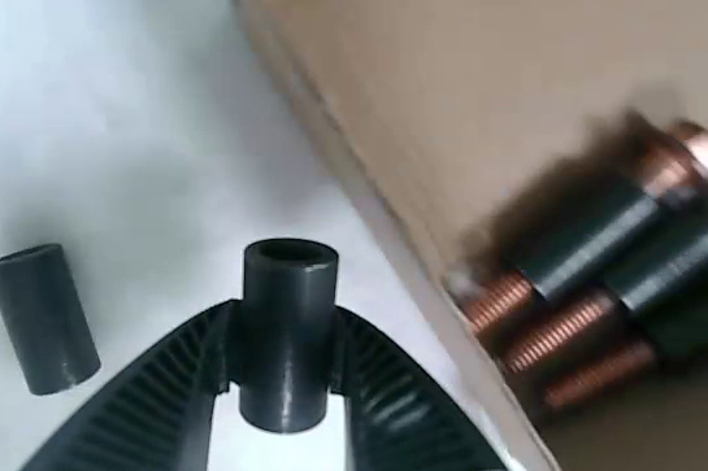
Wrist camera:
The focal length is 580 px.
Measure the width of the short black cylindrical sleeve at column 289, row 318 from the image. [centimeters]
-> 2.0 centimeters
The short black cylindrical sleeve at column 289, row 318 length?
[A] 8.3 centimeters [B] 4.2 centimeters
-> [B] 4.2 centimeters
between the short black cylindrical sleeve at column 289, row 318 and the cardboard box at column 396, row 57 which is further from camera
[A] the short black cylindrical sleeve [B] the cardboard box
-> [B] the cardboard box
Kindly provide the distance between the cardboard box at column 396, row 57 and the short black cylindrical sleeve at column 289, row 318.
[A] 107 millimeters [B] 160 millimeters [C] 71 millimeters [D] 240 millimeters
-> [C] 71 millimeters
